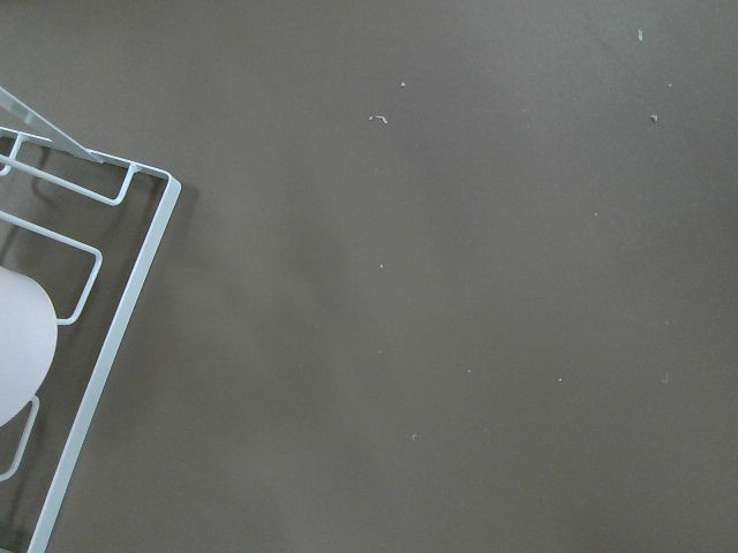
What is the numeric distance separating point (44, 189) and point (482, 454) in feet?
0.996

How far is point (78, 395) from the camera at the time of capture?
0.303 m

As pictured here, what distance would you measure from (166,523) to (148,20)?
311mm

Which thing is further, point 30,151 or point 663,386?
point 30,151

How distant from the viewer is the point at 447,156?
0.318 meters

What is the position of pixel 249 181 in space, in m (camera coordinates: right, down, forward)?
(-0.072, -0.059, 0.324)

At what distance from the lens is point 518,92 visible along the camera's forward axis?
32.4cm

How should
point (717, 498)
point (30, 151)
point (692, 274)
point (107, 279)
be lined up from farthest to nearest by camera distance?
point (30, 151) > point (107, 279) > point (692, 274) > point (717, 498)

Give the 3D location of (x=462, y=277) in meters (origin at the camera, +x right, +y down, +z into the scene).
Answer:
(0.053, -0.001, 0.303)

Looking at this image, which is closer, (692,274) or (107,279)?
(692,274)

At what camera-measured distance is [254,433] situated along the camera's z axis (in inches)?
11.55

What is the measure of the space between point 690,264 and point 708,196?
0.138 ft

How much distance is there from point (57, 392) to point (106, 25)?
0.778 feet

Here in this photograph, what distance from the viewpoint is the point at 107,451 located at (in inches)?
11.68

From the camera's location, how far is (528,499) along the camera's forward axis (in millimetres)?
277

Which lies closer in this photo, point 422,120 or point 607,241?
point 607,241

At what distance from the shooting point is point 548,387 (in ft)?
0.944

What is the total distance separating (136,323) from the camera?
311mm

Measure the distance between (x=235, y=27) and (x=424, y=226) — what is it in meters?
0.181

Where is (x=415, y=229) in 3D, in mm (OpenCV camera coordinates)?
(27, -29, 311)

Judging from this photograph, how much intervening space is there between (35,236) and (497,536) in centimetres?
31.5

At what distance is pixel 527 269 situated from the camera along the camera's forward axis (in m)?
0.302

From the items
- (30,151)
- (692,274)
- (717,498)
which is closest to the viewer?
(717,498)
